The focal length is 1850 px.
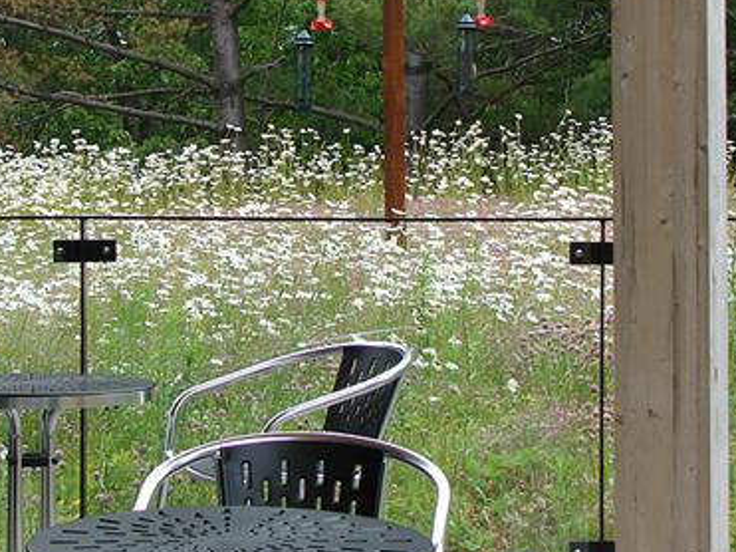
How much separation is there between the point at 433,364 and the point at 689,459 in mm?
4073

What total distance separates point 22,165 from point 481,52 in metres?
6.26

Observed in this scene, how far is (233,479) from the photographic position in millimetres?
3078

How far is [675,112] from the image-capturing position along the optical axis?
3.04m

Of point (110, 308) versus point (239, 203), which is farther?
point (239, 203)

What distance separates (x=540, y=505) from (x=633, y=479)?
3.63 metres

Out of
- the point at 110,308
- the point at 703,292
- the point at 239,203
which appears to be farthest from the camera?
the point at 239,203

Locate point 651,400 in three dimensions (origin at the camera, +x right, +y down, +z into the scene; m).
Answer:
(0.47, 0.20, 3.10)

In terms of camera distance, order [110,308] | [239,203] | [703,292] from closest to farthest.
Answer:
[703,292]
[110,308]
[239,203]

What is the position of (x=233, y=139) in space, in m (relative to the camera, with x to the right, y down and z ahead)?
(-1.23, -1.24, 16.87)

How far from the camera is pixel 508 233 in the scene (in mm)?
8575

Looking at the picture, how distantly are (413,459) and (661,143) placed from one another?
0.67m

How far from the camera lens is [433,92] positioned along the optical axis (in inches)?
699

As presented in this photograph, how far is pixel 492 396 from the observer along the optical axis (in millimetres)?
7000

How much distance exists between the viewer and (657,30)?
3.03 metres

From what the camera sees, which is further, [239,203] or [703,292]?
[239,203]

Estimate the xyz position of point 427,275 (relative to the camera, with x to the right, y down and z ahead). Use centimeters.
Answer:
(24, -1, 745)

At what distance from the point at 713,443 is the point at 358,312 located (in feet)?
14.8

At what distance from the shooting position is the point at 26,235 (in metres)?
9.16

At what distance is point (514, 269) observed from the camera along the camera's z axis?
7.36m

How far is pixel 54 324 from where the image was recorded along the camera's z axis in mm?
7764

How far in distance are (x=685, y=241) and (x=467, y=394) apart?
13.2ft

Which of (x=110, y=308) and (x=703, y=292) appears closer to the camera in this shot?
(x=703, y=292)
